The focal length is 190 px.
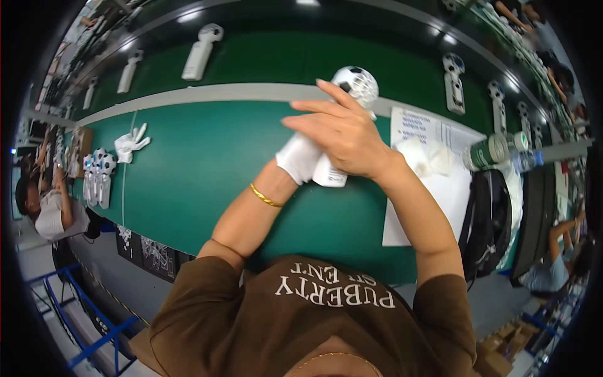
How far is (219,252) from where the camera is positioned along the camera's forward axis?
0.811 feet

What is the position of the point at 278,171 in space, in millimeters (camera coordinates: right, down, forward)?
(-40, -26, 266)

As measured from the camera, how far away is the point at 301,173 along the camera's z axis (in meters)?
0.266

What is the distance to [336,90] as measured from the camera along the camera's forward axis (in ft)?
0.674

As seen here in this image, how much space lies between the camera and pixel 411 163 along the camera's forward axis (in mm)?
330

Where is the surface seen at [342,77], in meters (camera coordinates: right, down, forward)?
(0.045, -0.144, 0.212)

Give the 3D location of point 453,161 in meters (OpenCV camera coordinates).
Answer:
(0.330, -0.066, 0.339)

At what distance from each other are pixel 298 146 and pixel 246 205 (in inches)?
4.54

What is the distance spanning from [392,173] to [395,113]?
18.5 cm

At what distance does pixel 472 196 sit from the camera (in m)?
0.339

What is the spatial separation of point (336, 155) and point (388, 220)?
8.30 inches

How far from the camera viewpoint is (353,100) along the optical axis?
210 mm

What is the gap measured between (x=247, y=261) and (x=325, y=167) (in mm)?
241

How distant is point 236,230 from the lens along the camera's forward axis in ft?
0.890

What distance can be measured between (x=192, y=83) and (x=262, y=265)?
454mm

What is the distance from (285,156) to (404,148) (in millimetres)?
232

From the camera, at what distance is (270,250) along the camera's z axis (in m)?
0.354

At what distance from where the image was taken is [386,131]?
0.345 meters
